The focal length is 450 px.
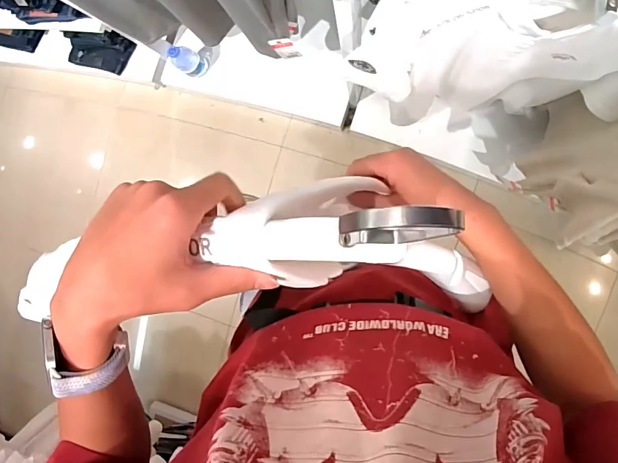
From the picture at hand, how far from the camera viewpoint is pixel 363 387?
0.924 feet

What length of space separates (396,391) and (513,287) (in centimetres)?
16.3

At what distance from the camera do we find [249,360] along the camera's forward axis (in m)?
0.327

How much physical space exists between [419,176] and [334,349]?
176mm

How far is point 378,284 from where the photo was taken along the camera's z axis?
16.37 inches

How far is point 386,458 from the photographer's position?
0.226 meters

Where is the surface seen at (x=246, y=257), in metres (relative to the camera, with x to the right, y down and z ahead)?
(-0.036, 0.015, 0.259)

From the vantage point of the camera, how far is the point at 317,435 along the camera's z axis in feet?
0.827

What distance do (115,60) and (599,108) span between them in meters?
1.377

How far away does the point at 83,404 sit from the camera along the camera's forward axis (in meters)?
0.284

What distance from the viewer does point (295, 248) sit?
249mm

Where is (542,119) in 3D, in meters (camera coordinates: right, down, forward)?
(0.709, -0.361, 1.207)

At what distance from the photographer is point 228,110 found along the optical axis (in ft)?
4.716

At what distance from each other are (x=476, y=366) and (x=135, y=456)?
0.286 meters

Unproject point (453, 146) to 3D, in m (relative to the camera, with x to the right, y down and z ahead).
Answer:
(0.417, -0.253, 1.244)

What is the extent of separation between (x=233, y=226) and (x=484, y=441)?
0.678 ft

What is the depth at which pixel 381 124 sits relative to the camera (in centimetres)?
126.4
